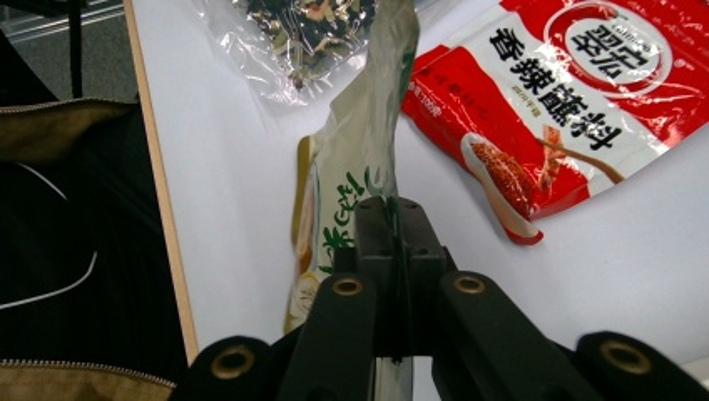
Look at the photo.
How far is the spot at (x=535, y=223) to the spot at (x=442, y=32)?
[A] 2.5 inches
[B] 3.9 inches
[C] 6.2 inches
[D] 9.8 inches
[C]
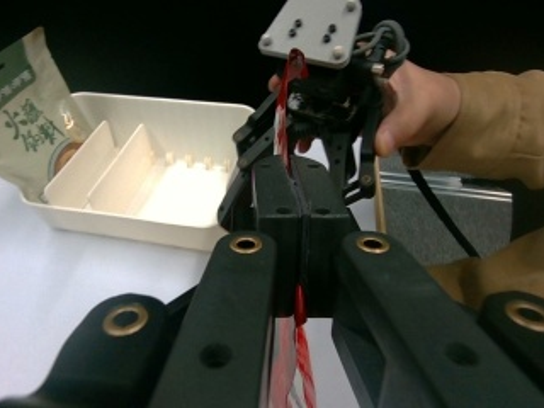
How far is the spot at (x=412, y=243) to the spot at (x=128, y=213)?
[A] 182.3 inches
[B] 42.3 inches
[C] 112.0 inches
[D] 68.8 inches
[B]
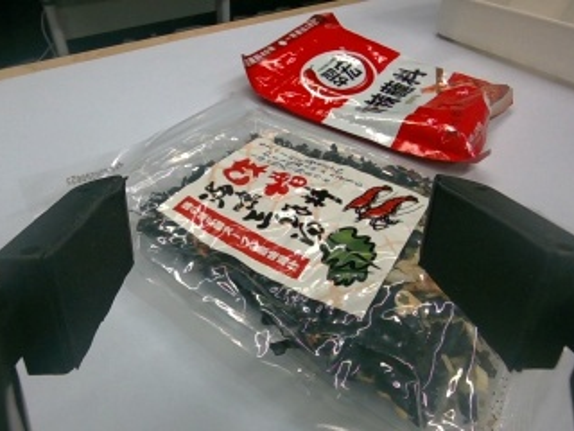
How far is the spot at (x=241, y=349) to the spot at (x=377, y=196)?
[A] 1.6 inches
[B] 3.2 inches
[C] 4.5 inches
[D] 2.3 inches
[C]
